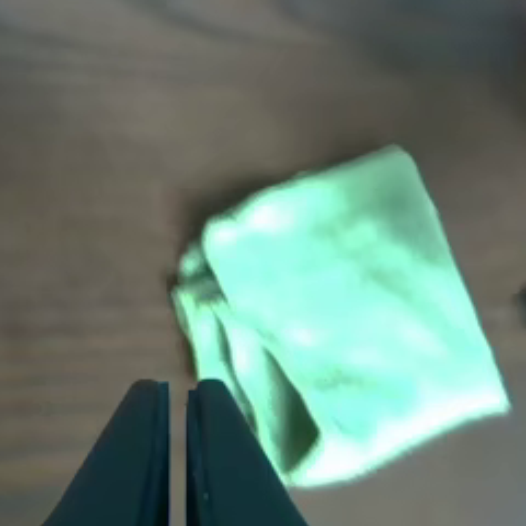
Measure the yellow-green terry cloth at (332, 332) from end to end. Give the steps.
Actual span ≈ 13.4 cm
Edge pixels: (275, 186), (384, 461)
Span in the image = sqrt((384 - 275)^2 + (461 - 186)^2) = 296 px
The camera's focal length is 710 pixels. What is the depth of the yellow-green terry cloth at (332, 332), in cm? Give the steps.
Depth = focal length * actual span / span in the image = 710 * 13.4 / 296 = 32.1 cm
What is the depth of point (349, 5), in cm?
47.5
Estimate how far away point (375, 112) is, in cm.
44.2
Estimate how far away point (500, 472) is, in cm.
36.8
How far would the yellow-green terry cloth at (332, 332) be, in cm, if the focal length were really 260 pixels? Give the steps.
Depth = focal length * actual span / span in the image = 260 * 13.4 / 296 = 11.8 cm
